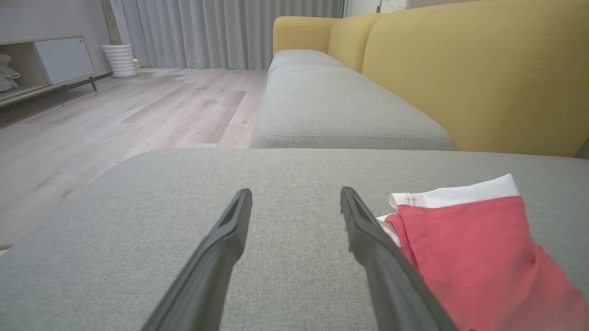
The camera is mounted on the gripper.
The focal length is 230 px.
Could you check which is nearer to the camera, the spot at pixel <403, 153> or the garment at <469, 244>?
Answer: The garment at <469, 244>
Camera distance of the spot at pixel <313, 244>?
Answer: 223 mm
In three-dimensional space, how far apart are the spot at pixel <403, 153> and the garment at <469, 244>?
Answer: 284 mm
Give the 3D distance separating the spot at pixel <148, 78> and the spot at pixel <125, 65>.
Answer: 316 mm
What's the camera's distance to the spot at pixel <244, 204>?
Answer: 94 mm
